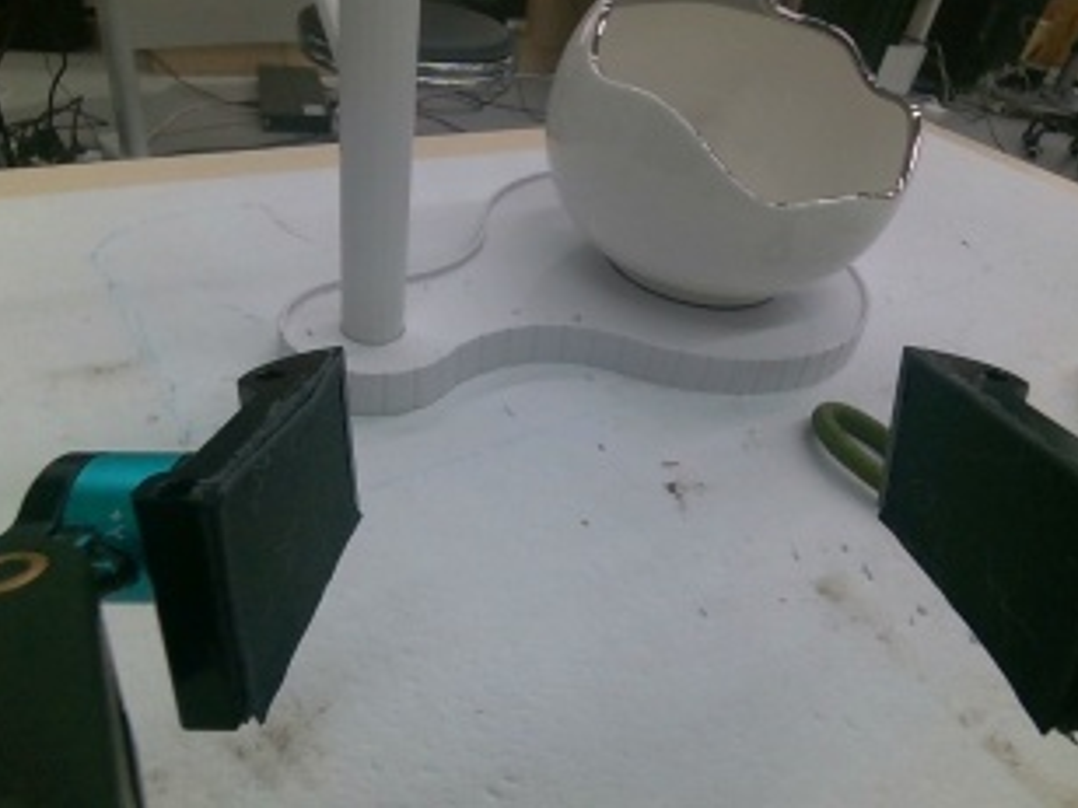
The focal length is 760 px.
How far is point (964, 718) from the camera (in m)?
0.181
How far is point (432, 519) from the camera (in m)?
0.204
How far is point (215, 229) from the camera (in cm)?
30.7
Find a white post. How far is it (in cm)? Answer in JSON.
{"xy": [376, 50], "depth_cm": 19.4}
